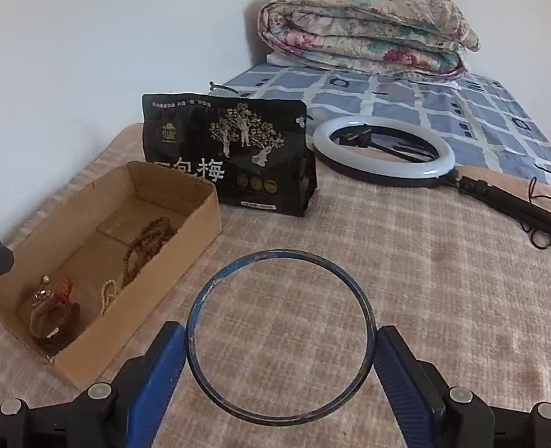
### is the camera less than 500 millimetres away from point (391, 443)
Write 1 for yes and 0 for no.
1

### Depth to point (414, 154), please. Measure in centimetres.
55.9 centimetres.

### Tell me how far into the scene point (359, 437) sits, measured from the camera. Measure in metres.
0.210 metres.

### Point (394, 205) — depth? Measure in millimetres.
430 millimetres.

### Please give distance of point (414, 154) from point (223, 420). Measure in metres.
0.530 metres.

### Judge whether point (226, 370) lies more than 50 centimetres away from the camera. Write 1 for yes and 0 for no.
0

